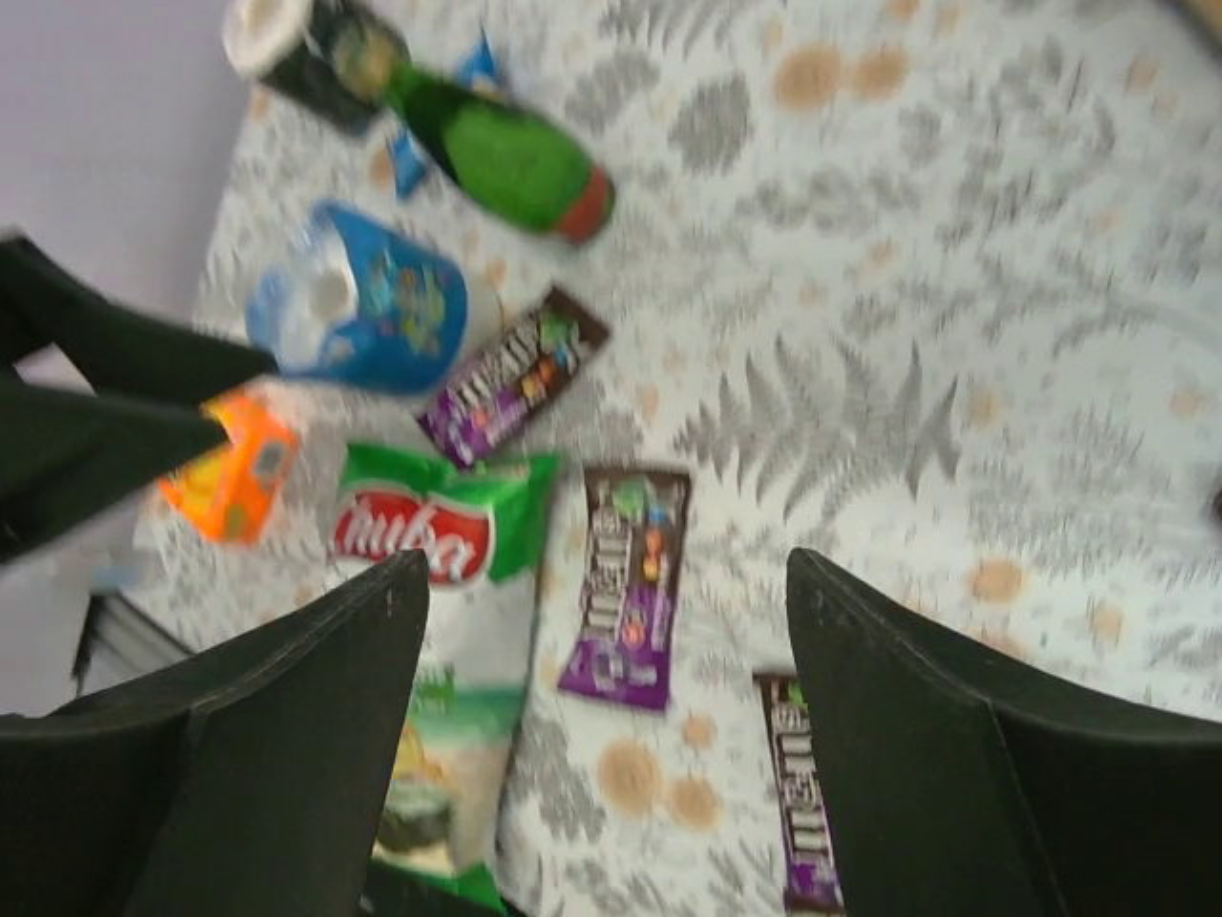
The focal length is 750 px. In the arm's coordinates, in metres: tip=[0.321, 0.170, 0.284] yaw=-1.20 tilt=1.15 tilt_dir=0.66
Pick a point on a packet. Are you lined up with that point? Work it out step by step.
Packet: pixel (634, 505)
Where the gripper would land if lowered vertically: (897, 595)
Error right in the image: about -0.137 m
Error up in the image: about 0.052 m
Image right, in the arm's axes = (cos(yaw), sin(yaw)) = (cos(-1.20), sin(-1.20)) = (0.362, -0.932)
Image up, in the arm's axes = (-sin(yaw), cos(yaw)) = (0.932, 0.362)
Move = error right * image right + error up * image up = -0.137 * (0.362, -0.932) + 0.052 * (0.932, 0.362) = (-0.001, 0.147) m
Goal = tip + move = (0.321, 0.170) + (-0.001, 0.147) = (0.320, 0.317) m
Distance to move = sqrt((-0.001)^2 + 0.147^2) = 0.147 m
Lined up (within 0.02 m)? 0.147 >= 0.02, so no
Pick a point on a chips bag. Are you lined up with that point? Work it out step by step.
Chips bag: pixel (478, 524)
Where the gripper would land if lowered vertically: (897, 595)
Error right in the image: about -0.217 m
Error up in the image: about 0.041 m
Image right, in the arm's axes = (cos(yaw), sin(yaw)) = (cos(-1.20), sin(-1.20)) = (0.362, -0.932)
Image up, in the arm's axes = (-sin(yaw), cos(yaw)) = (0.932, 0.362)
Move = error right * image right + error up * image up = -0.217 * (0.362, -0.932) + 0.041 * (0.932, 0.362) = (-0.040, 0.217) m
Goal = tip + move = (0.321, 0.170) + (-0.040, 0.217) = (0.281, 0.387) m
Distance to move = sqrt((-0.040)^2 + 0.217^2) = 0.221 m
Lined up (within 0.02 m)? 0.221 >= 0.02, so no
